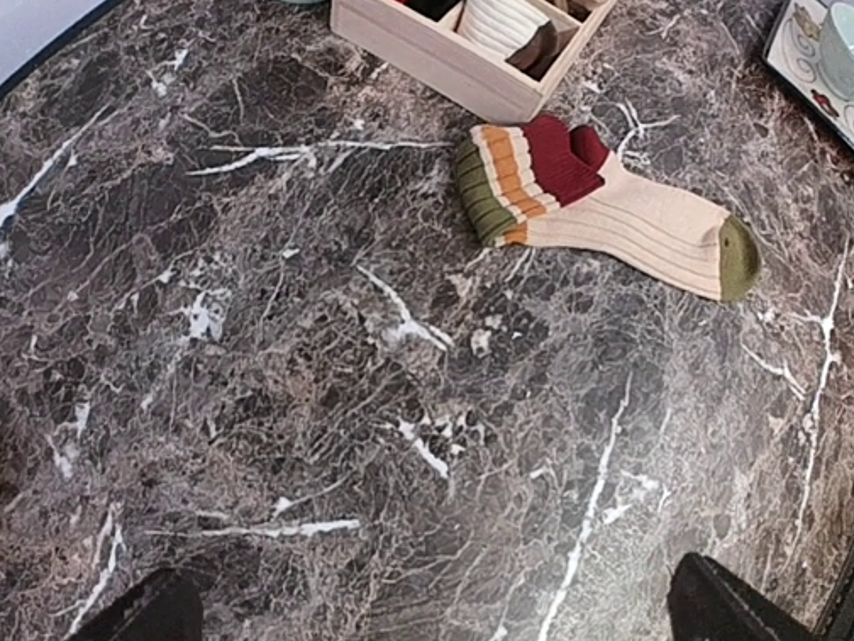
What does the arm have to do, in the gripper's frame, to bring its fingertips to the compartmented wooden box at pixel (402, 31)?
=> left: 19 mm / up: 101 mm / forward: 330 mm
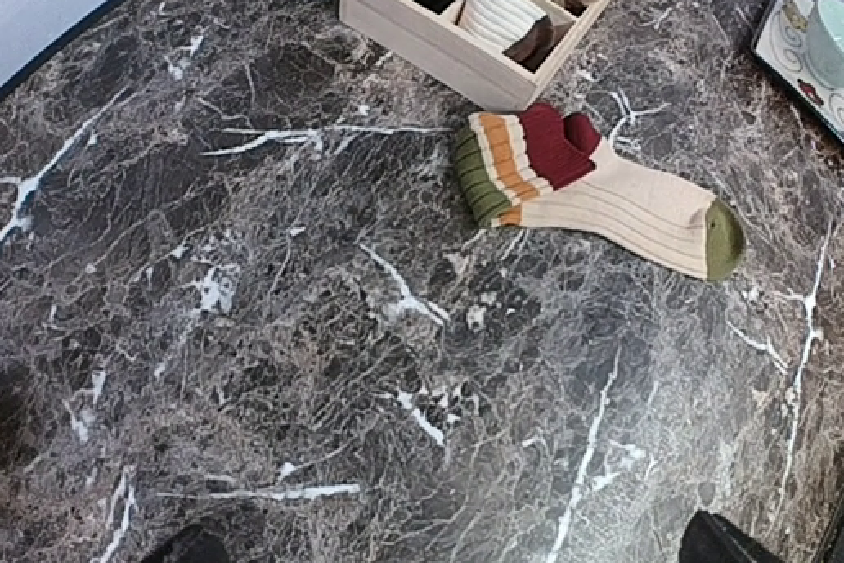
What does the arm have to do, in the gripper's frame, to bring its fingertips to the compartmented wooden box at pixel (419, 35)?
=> left: 22 mm / up: 81 mm / forward: 337 mm
